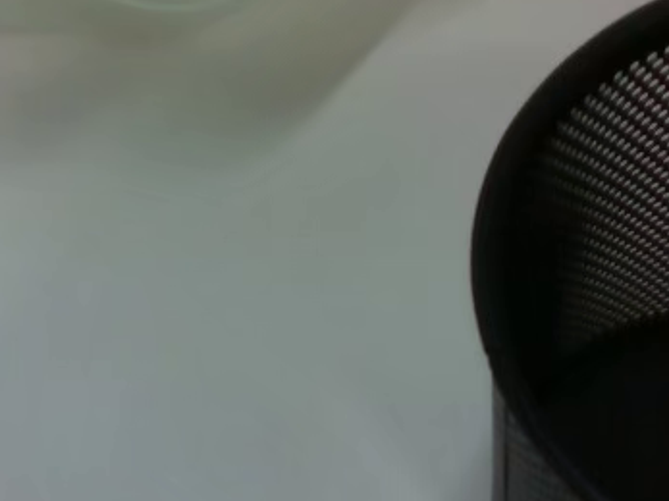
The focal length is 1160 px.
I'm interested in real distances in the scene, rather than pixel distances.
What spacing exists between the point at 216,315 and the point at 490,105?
80 mm

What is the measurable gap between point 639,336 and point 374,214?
6.3cm

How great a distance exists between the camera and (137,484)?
0.238 m

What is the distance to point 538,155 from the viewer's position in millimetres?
153

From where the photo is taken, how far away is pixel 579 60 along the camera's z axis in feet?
0.503

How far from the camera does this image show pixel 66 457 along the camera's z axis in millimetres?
243

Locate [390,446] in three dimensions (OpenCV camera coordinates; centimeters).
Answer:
(1.1, 4.0, 23.5)

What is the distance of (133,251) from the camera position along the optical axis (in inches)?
10.47

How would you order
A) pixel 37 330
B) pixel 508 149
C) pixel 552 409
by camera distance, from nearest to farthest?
1. pixel 508 149
2. pixel 552 409
3. pixel 37 330

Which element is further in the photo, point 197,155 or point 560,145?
point 197,155

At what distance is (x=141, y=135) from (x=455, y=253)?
0.271ft

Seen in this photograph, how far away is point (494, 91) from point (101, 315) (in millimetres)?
104

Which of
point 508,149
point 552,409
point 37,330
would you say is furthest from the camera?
point 37,330

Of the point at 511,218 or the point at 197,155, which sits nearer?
the point at 511,218

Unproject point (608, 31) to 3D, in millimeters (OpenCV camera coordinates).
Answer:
(35, -28, 156)

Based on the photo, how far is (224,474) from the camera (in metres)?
0.236

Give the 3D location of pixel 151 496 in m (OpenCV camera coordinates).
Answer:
(-0.038, 0.051, 0.236)

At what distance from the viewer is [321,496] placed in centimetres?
23.2

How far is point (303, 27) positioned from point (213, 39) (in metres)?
0.023

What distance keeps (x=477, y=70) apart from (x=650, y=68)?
0.117m

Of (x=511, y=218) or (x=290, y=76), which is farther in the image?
(x=290, y=76)

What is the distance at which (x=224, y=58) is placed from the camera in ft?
0.952

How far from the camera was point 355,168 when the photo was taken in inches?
10.60
